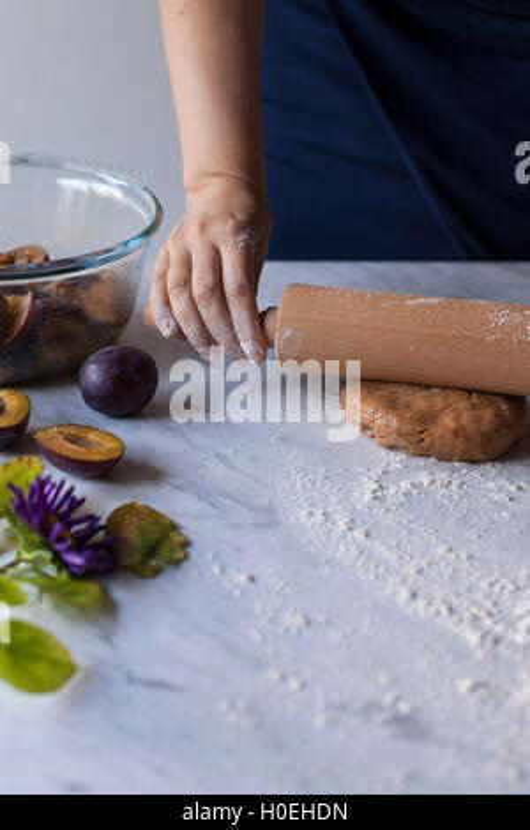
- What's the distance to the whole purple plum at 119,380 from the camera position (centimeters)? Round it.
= 89
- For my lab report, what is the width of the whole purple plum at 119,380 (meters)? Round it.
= 0.05
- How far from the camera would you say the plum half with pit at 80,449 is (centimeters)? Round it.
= 84
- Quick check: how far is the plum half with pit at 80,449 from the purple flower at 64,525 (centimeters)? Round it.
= 9
